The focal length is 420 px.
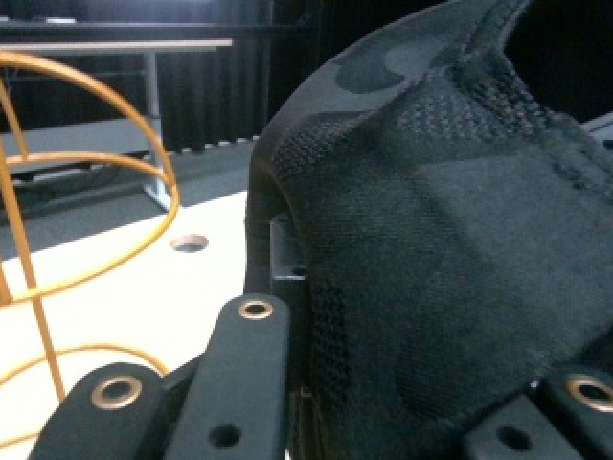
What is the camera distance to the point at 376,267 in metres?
0.07

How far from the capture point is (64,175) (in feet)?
6.68

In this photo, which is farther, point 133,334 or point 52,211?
point 52,211

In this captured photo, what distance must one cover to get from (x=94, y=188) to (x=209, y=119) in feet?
2.61

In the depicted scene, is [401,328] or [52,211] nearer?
[401,328]

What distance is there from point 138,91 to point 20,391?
6.464ft

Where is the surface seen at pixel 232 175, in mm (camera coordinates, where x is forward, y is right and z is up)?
(2246, -406, 298)

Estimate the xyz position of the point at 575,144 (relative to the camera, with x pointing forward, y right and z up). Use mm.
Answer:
(87, 54, 17)

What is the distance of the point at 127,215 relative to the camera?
1795 mm

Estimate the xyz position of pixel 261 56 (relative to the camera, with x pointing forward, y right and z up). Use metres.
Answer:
(2.519, -0.279, 1.058)

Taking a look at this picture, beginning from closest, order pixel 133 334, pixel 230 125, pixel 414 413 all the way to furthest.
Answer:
pixel 414 413 → pixel 133 334 → pixel 230 125

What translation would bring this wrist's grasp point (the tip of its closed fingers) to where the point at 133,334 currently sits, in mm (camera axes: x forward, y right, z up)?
(263, -163, -90)

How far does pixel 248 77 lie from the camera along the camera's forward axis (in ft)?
8.22

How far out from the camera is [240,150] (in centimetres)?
259.1

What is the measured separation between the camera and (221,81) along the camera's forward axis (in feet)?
7.82

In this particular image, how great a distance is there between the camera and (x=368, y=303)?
0.233ft

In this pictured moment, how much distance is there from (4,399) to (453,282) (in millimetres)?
371

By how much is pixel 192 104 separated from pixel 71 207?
90.4cm

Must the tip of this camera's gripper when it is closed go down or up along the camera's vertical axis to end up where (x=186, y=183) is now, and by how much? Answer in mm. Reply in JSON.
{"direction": "up", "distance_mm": 249}

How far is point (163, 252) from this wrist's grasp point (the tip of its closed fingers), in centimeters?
42.6

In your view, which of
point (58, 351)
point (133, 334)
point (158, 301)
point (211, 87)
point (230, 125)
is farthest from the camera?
point (230, 125)

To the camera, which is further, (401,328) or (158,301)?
(158,301)

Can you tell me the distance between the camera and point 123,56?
188.0 centimetres

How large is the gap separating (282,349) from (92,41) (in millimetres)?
1141

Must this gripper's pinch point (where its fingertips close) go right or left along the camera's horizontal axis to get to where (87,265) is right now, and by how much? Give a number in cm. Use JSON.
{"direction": "left", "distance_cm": 25.3}

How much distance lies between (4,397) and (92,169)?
6.895 ft

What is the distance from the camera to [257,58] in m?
2.50
